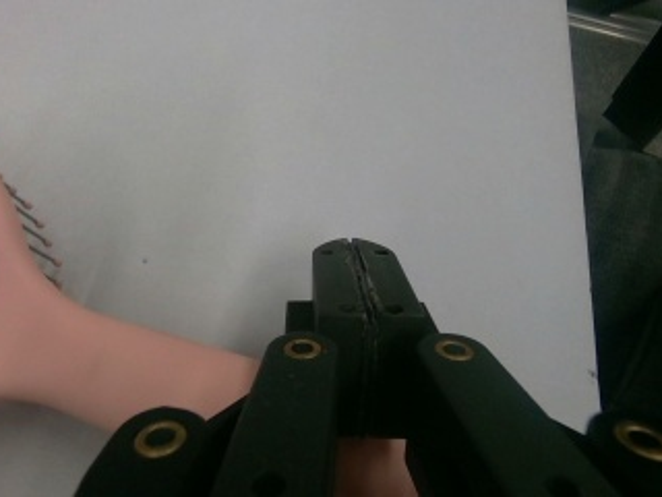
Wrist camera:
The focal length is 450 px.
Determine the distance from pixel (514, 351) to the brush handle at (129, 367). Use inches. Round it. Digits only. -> 4
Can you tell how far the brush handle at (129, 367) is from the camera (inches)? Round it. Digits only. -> 4
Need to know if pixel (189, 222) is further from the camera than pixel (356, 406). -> yes
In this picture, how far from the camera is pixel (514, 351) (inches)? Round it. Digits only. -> 5
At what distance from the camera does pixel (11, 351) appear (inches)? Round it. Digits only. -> 3
